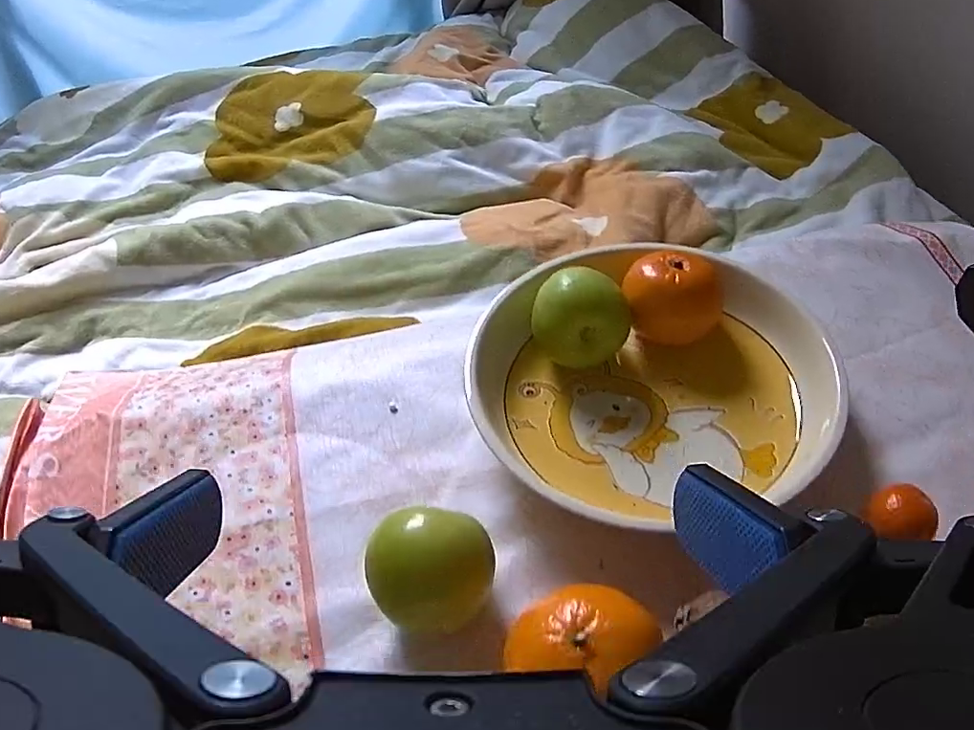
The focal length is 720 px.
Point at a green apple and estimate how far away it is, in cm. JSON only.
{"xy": [431, 562], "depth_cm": 27.0}
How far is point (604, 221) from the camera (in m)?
0.789
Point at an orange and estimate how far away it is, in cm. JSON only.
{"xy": [675, 294], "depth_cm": 37.2}
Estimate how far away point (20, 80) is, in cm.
134.2
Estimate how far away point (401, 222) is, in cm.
83.4
